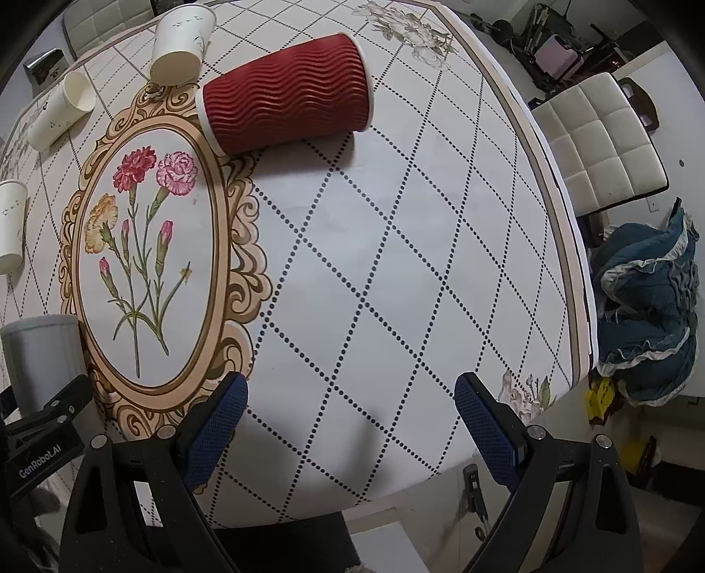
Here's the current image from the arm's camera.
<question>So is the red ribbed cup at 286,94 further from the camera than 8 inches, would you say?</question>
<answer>No.</answer>
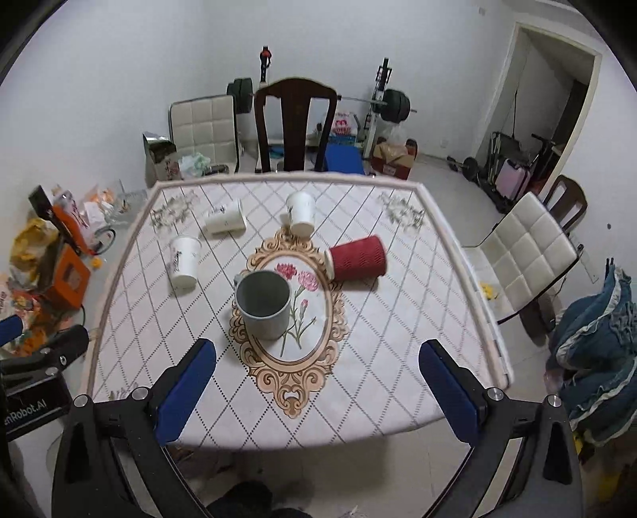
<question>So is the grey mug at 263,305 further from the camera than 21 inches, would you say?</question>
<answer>No.</answer>
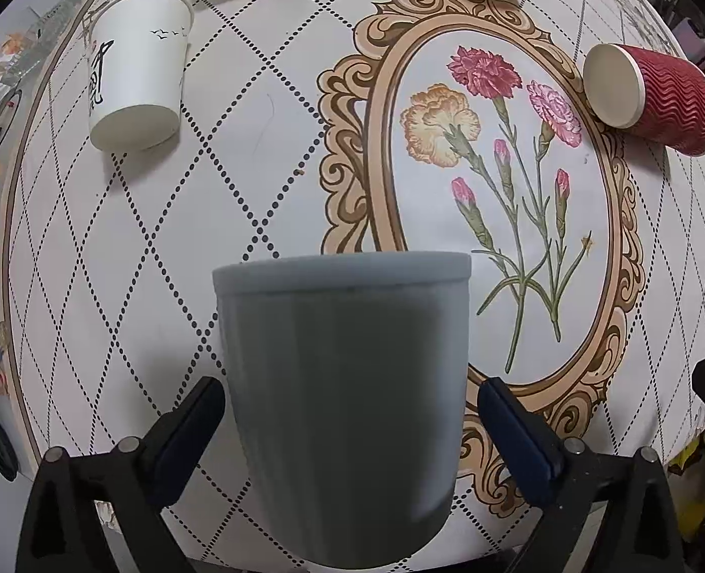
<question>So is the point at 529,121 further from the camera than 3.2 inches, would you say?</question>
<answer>Yes.</answer>
